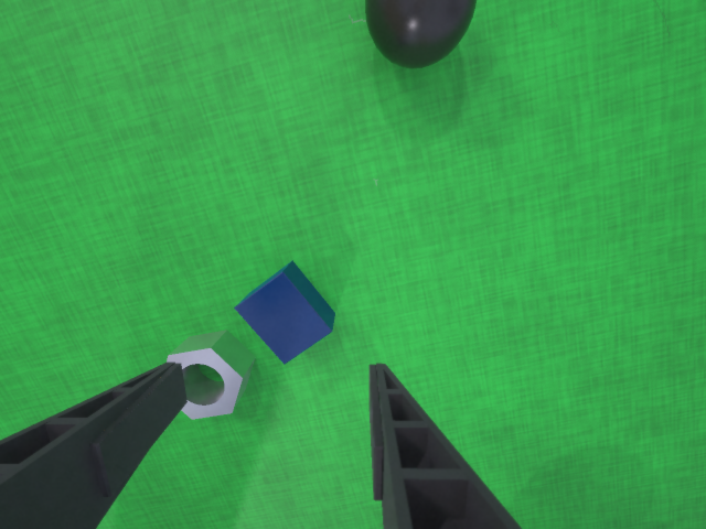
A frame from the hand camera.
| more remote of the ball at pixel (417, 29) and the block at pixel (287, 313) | block |
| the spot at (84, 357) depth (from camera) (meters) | 0.176 |
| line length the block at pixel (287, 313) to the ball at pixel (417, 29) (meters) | 0.123 |
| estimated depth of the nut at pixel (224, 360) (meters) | 0.153 |
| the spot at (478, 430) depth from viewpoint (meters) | 0.185 |
